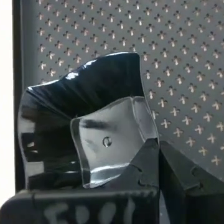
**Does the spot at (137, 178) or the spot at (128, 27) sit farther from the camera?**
The spot at (128, 27).

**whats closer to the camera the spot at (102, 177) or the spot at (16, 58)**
The spot at (102, 177).

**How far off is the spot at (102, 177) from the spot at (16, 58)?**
5.0 inches.

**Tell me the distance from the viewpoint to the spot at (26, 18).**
7.7 inches.

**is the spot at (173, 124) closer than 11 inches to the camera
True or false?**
True.

